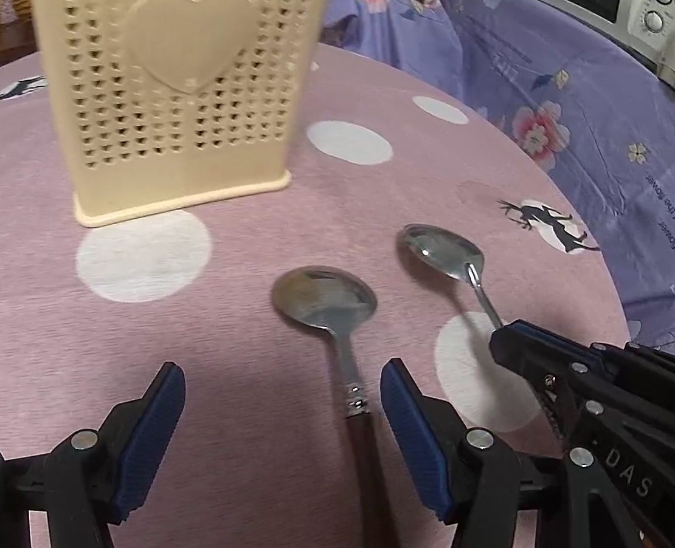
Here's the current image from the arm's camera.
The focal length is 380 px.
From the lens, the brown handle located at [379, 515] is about 4 inches away.
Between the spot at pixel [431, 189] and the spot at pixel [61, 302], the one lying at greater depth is the spot at pixel [431, 189].
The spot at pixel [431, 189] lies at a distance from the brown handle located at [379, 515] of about 9 inches.
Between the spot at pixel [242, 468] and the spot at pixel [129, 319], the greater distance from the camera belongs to the spot at pixel [129, 319].
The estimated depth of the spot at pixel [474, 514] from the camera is 2 inches.
